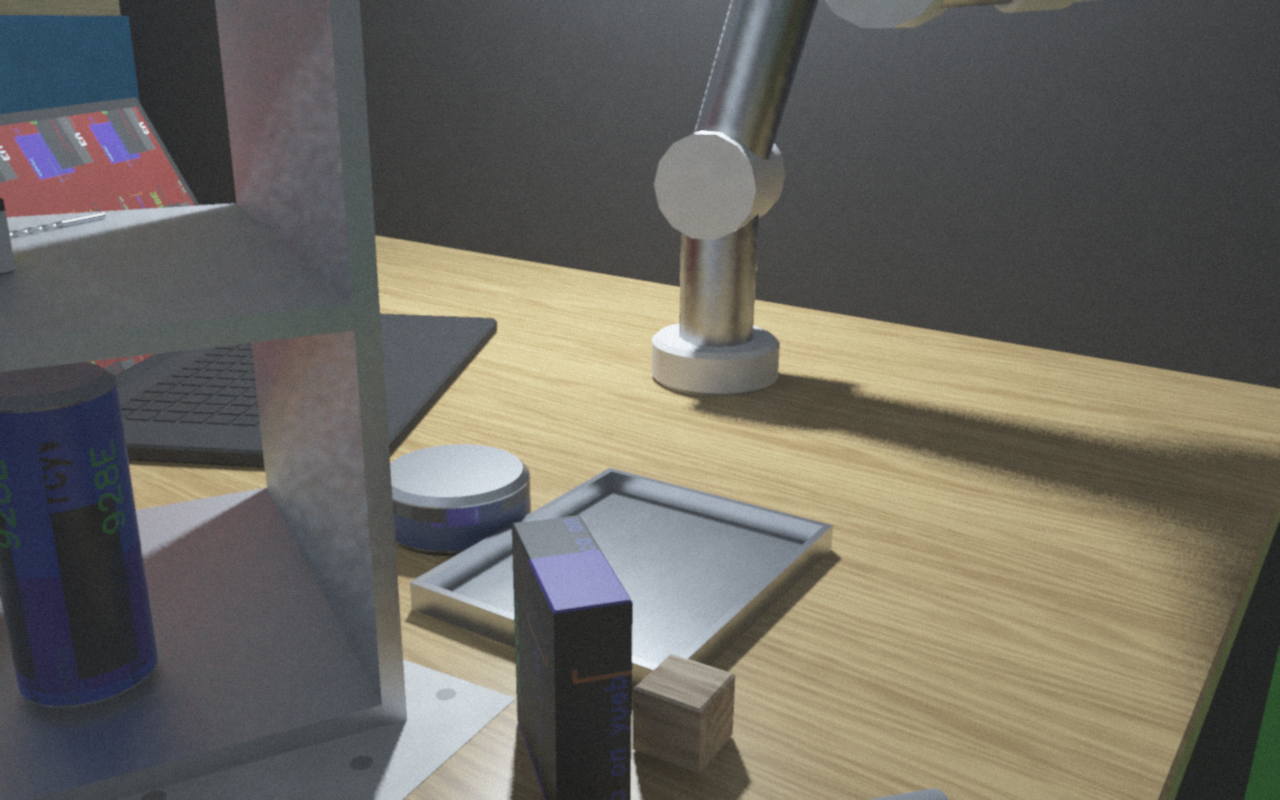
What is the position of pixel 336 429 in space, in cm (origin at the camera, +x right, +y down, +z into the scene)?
(-12.5, 1.2, 45.6)

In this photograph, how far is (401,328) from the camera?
0.99m

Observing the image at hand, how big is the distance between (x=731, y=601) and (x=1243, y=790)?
2.334 ft

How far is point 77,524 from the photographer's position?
42.4cm

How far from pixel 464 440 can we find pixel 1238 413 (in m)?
0.58

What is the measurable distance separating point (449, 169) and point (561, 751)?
107.4cm

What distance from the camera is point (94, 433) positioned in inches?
16.59

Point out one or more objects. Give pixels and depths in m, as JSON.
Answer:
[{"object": "block", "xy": [683, 713], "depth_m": 0.426}, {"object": "tray", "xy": [660, 559], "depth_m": 0.596}]

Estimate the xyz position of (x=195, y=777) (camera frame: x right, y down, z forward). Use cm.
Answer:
(-17.0, 14.5, 42.6)

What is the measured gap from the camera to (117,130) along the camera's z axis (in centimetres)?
95.4

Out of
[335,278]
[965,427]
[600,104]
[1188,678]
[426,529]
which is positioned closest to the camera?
[335,278]

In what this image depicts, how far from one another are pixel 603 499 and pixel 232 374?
1.173 feet

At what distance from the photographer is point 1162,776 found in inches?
17.09

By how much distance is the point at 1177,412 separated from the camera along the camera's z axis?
2.755ft

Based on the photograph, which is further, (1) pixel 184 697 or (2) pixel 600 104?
(2) pixel 600 104

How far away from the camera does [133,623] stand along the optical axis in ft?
1.49

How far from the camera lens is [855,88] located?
1036 millimetres
